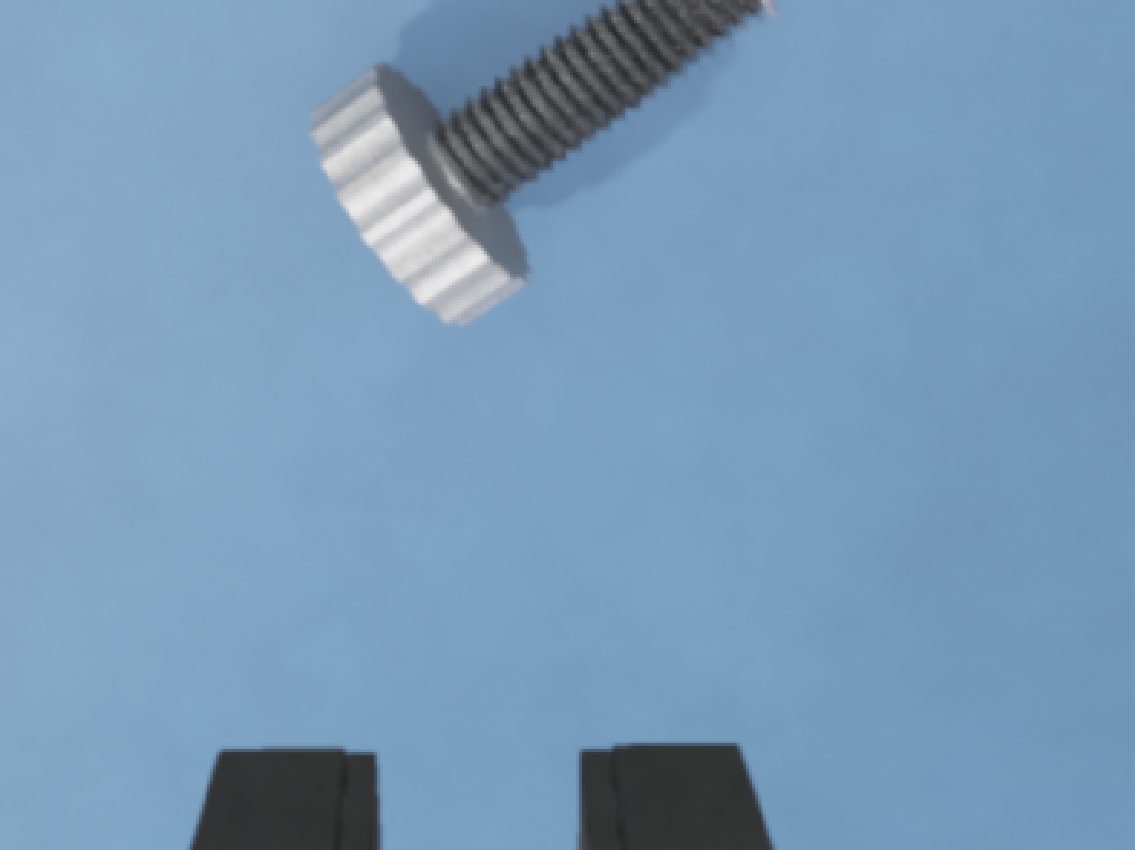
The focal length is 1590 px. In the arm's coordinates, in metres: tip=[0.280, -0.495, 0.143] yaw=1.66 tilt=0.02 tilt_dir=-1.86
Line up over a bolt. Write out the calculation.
Bolt: at (514, 131)
Where the gripper would land: (485, 106)
Gap right in the picture ≈ 0.005 m
Gap up in the picture ≈ -0.003 m
Picture right, in the arm's axes = (cos(yaw), sin(yaw)) = (cos(1.66), sin(1.66)) = (-0.089, 0.996)
Picture up, in the arm's axes = (-sin(yaw), cos(yaw)) = (-0.996, -0.089)
Move = gap right × picture right + gap up × picture up = 0.005 × (-0.089, 0.996) + (-0.003) × (-0.996, -0.089) = (0.003, 0.005) m
Target = tip + move = (0.280, -0.495) + (0.003, 0.005) = (0.283, -0.490) m
Length of the move = √(0.003² + 0.005²) = 0.006 m
Already lined up (within 0.02 m)? 0.006 < 0.02, so yes
